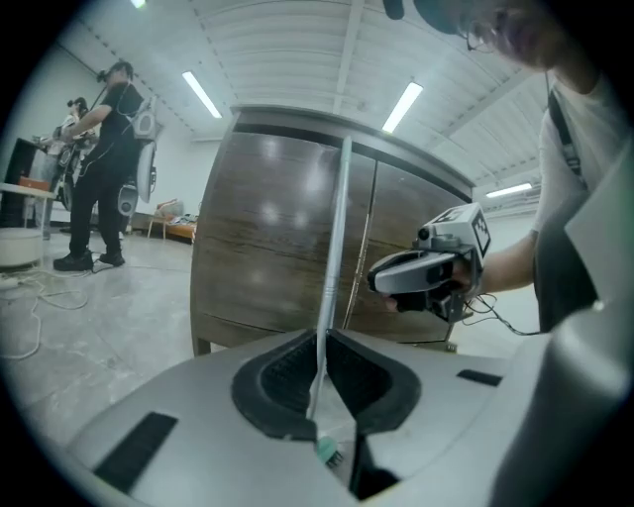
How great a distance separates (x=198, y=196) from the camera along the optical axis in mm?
2910

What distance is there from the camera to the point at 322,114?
29.8 centimetres

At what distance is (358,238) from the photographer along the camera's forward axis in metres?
0.33

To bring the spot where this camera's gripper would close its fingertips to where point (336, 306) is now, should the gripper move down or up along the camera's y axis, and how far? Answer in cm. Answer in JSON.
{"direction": "down", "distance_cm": 7.2}

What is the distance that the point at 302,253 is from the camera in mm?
320

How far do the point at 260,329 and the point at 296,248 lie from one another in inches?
8.37

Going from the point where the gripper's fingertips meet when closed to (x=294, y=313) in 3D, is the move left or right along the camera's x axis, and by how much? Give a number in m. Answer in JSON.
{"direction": "left", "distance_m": 0.066}

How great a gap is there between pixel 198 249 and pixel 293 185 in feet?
0.87

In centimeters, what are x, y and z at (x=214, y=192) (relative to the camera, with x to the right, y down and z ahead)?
(-24.4, -13.8, 28.8)

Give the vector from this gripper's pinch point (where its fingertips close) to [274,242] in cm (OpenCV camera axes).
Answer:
(-10.6, -7.6, 20.2)

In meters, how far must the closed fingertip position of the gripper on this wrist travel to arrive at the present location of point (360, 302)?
0.25

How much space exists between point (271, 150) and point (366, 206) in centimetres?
25.9

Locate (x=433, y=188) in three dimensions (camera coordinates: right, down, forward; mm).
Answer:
(330, -187, 355)

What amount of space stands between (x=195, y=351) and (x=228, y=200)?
0.42 meters

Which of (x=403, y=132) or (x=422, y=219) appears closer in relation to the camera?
(x=422, y=219)

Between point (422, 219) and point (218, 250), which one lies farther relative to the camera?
point (422, 219)

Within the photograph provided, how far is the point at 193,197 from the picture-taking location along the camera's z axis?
2893 mm

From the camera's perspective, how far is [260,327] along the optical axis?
0.32 meters

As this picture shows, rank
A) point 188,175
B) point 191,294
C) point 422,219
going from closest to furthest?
point 191,294 < point 422,219 < point 188,175

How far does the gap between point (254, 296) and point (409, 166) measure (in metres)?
0.52

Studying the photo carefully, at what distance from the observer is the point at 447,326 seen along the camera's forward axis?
14.41 inches

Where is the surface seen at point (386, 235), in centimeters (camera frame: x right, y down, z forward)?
(16.0, -4.2, 34.1)

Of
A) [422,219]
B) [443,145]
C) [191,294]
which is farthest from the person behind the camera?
[443,145]

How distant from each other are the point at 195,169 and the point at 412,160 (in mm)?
4618

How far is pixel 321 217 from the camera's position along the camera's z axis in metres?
0.32

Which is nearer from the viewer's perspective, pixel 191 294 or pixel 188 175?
pixel 191 294

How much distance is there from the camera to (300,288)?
0.32m
